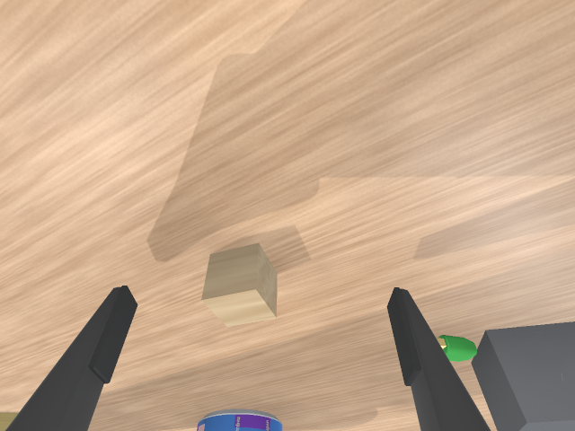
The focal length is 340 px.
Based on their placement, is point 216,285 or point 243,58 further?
point 216,285

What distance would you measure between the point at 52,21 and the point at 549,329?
24.5 cm

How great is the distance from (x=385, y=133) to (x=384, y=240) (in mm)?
49

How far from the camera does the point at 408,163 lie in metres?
0.110

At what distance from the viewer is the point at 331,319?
0.589ft

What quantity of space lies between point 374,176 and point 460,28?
0.152 ft

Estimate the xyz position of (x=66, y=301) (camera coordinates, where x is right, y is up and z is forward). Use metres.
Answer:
(-0.106, -0.041, 0.165)

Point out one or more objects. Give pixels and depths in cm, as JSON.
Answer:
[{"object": "cube", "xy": [528, 376], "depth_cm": 17.0}, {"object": "plug", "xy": [457, 347], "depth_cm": 18.6}, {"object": "block", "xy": [241, 285], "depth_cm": 12.4}]

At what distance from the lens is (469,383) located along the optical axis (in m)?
0.247

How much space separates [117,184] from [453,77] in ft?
0.350

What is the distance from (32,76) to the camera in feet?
0.293

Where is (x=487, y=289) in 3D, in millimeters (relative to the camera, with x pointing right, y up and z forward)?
(94, -35, 161)

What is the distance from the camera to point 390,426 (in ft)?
1.063

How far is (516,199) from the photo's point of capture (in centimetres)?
12.1

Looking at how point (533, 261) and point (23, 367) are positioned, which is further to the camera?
point (23, 367)

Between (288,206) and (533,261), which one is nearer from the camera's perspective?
(288,206)

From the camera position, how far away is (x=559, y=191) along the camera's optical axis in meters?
0.119

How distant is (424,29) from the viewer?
0.082m
